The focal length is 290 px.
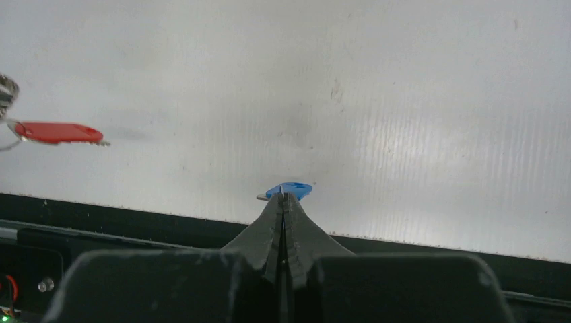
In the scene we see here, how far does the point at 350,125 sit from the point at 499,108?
10.8cm

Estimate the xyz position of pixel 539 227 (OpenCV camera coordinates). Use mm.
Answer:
(186, 46, 212)

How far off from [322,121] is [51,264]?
303 mm

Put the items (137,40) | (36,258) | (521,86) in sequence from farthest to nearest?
(36,258) → (137,40) → (521,86)

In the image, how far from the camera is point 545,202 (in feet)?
0.688

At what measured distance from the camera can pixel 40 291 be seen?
29.4cm

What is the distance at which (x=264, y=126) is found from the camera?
242mm

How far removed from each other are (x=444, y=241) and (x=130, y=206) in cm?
27.3

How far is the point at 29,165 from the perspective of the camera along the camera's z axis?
287 millimetres

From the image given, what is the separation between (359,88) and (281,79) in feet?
0.204

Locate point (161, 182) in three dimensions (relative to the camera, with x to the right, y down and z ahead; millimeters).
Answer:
(-112, 16, 262)

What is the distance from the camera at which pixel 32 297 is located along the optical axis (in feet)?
0.972

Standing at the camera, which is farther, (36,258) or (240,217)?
(36,258)

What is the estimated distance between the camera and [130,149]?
26.6 centimetres

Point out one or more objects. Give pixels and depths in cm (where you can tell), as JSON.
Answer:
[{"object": "red-headed key", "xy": [56, 132]}, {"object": "black strip", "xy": [135, 225], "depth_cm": 29.5}]

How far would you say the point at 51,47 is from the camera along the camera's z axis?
27.3 cm

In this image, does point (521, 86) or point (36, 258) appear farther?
point (36, 258)

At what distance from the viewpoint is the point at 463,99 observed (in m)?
0.214
